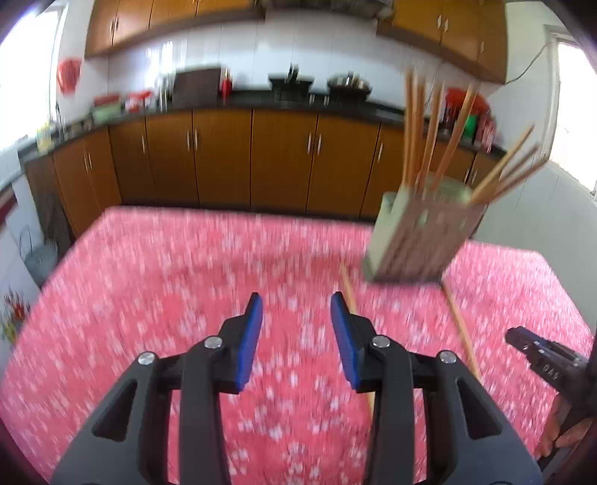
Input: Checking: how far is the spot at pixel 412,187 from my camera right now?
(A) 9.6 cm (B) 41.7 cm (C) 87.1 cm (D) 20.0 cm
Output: D
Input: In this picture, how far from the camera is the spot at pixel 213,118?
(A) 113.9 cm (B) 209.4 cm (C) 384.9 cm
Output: A
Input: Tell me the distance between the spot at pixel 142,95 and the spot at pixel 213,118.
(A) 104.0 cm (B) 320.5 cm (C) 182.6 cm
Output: A
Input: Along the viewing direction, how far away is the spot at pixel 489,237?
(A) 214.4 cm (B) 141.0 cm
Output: B
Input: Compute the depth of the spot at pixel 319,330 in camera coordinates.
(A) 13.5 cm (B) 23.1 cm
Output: B
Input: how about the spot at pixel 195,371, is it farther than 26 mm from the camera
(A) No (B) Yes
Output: B
